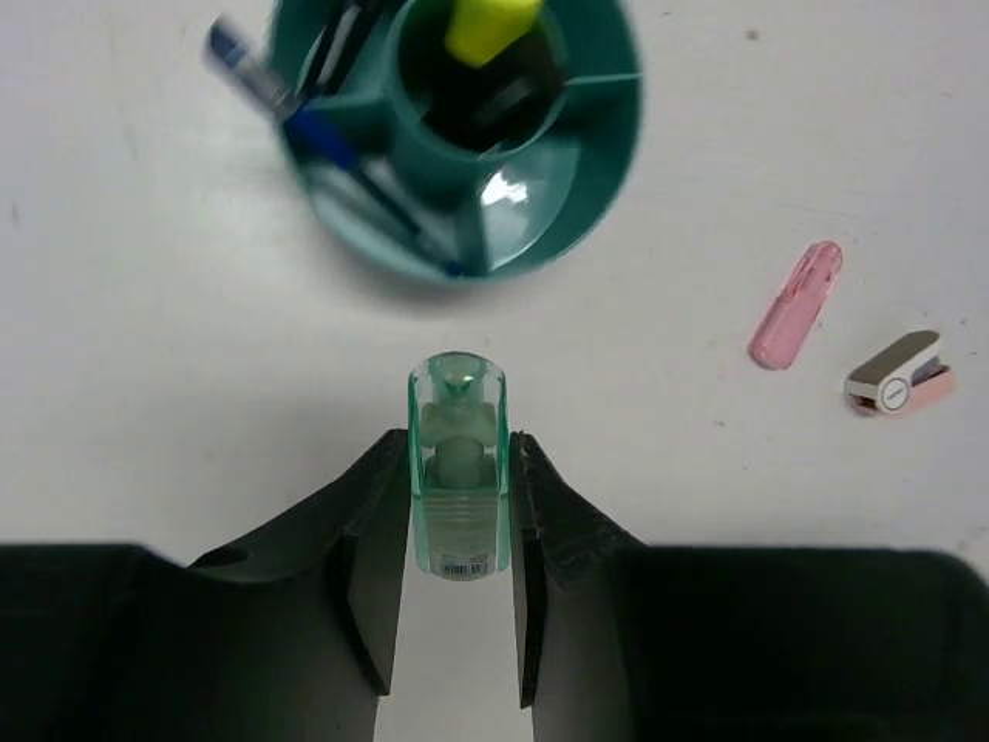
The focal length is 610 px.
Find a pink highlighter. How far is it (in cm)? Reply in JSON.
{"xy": [788, 323], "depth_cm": 37.2}
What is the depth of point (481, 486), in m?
0.143
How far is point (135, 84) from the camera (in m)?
0.293
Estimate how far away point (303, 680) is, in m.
0.064
